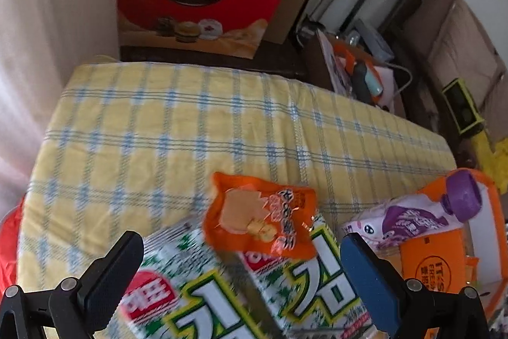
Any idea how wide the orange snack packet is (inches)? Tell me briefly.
Something like 2.0 inches.

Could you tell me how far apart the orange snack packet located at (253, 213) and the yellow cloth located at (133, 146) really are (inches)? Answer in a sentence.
It comes to 4.1 inches.

